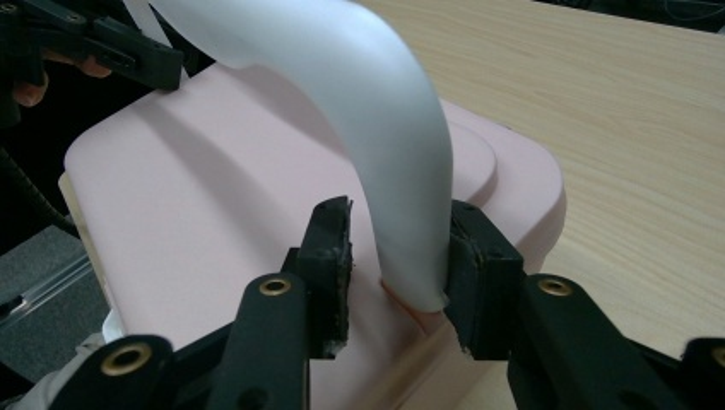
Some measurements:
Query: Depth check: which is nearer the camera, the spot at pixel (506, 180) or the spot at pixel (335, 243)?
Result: the spot at pixel (335, 243)
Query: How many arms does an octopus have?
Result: An octopus has eight arms.
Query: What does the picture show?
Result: A black gripper's jaws are on either side of a curved, pale handle on a pink container at the edge of a wooden table, with another black gripper at the upper left.
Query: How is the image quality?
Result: Slightly soft and grainy, but clear enough.
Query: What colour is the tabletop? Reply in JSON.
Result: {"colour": "light beige"}
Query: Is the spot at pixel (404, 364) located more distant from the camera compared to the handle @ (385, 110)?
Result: yep
